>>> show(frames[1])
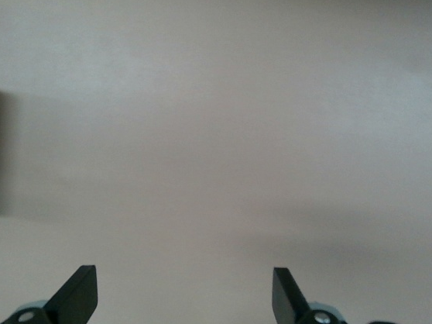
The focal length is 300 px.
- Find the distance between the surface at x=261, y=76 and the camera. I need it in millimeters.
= 565
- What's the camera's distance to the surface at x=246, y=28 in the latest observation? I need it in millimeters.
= 554
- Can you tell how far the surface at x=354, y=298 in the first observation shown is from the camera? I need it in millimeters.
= 621
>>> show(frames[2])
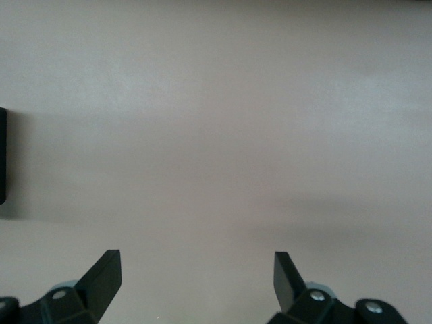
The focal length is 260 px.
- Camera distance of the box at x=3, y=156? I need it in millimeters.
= 583
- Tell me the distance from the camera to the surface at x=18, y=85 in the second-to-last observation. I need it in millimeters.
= 565
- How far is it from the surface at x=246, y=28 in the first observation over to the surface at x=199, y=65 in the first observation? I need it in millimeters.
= 108
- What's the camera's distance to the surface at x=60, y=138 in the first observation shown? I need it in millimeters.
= 578
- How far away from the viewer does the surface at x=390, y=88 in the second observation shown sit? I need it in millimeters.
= 572
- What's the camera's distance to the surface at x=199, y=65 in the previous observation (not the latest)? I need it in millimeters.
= 562
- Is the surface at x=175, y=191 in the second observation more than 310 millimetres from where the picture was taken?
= yes
